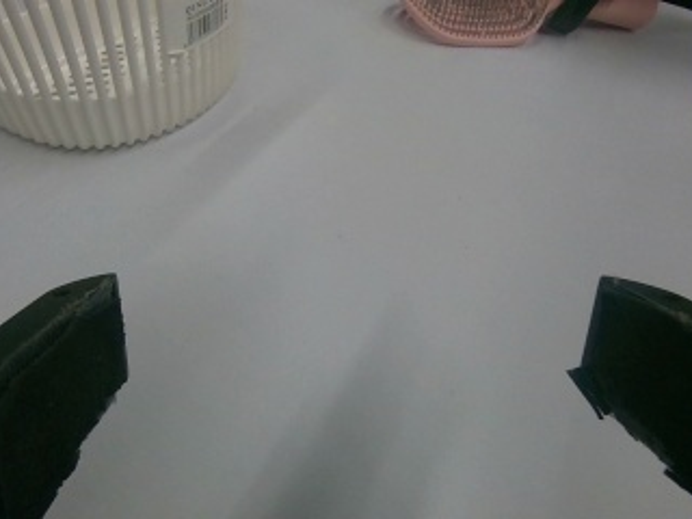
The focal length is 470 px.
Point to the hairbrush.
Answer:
(474, 16)

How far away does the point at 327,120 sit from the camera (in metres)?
0.280

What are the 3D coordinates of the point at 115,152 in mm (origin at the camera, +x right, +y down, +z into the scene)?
(-119, -55, 233)

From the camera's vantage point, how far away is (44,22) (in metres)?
0.176

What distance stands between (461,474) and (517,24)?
350mm

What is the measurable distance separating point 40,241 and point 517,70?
0.331 m

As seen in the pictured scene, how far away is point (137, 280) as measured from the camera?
0.620 feet

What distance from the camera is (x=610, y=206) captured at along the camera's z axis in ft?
0.885

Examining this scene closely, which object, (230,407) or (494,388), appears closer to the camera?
(230,407)

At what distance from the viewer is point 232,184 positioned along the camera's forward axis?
0.763 feet

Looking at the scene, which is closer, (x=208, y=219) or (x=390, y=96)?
(x=208, y=219)

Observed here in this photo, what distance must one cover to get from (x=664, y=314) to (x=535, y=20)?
14.87 inches

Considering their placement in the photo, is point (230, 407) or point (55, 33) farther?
point (55, 33)

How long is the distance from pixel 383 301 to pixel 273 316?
48 mm

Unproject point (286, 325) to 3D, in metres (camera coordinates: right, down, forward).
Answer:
(-0.024, 0.027, 0.188)

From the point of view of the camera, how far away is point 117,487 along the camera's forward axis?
14.1 centimetres

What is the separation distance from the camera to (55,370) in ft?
0.220

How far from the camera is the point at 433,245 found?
0.751ft
